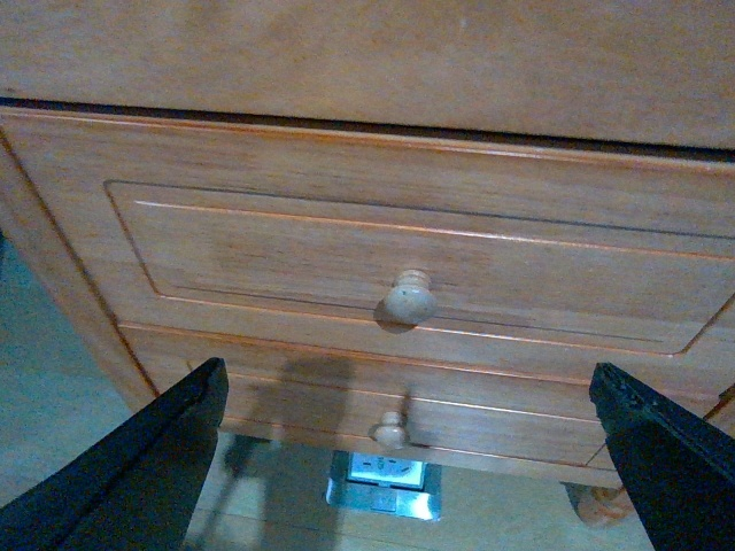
Does the TCP fall short of the drawer at pixel (284, 387) after 7 cm along its heading? True or false?
True.
Which way should you move, and how far in each direction, so you point directly at the drawer at pixel (284, 387)?
6.4 cm to the left, then 14.7 cm down.
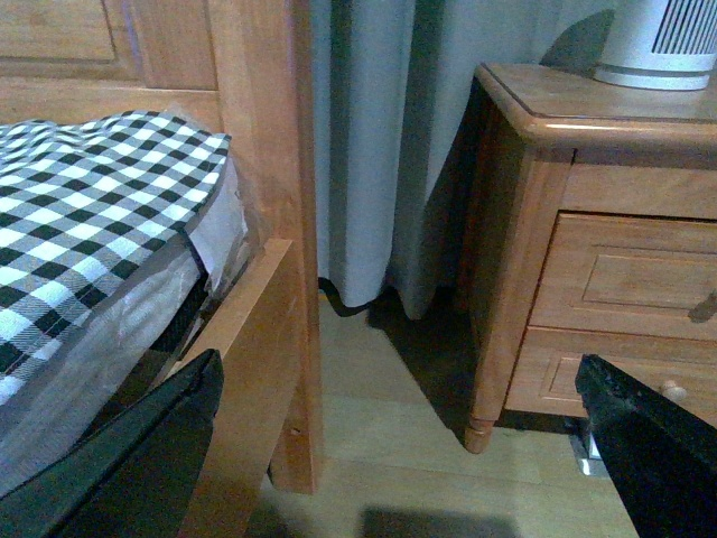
Does the TCP fall short of the drawer at pixel (618, 275) after 10 cm along its heading? True or false?
True.
